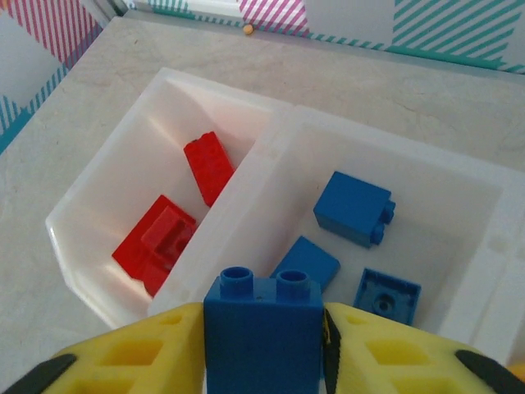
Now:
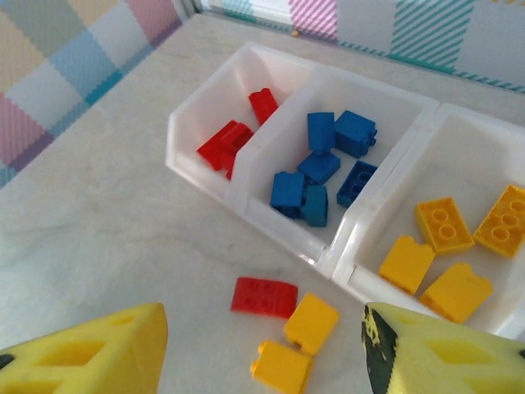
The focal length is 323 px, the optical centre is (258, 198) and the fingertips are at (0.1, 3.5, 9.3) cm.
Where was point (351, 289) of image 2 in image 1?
out of view
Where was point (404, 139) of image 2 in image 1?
[481, 269]
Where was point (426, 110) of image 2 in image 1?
[507, 200]
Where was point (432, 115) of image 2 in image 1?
[523, 215]
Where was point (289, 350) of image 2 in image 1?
out of view
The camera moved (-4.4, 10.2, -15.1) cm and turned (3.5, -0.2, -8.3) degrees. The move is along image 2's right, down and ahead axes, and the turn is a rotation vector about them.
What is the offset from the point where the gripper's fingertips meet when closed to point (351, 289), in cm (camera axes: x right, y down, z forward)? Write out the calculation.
Same point in image 1: out of view, so can't triangulate
Estimated depth ~ 26.9 cm
Right of the camera = (x - centre x) * depth / focal length = (351 - 258) * 26.9 / 323 = 7.7 cm
Down from the camera = (y - centre y) * depth / focal length = (289 - 198) * 26.9 / 323 = 7.6 cm
From the fingertips = (right, down, depth) - fingertips = (7.7, 7.6, 26.9) - (0.1, 3.5, 9.3) = (7.6, 4.1, 17.6) cm
Between the fingers? no
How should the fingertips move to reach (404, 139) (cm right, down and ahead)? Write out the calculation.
Same point in image 1: (481, 269)
Lens distortion: small
Corrected for the turn = (481, 269) rotated by (-3.5, 0.2, 8.3) degrees = (473, 323)
Disparity in y = 323 - 139 = 184 px
Pixels from centre = 323 - 198 = 125 px
Depth = (focal length * move down - pixels from centre * move ahead) / disparity = (323 * 10.2 - 125 * (-15.1)) / 184 = (3294.6 - (-1887.5)) / 184 = 5182.1 / 184 = 28.2 cm
Right of the camera = (x - centre x) * depth / focal length = (404 - 258) * 28.2 / 323 = 12.7 cm
Down from the camera = (y - centre y) * depth / focal length = (139 - 198) * 28.2 / 323 = -5.2 cm
From the fingertips = (right, down, depth) - fingertips = (12.7, -5.2, 28.2) - (0.1, 3.5, 9.3) = (12.6, -8.7, 18.9) cm
Between the fingers? no
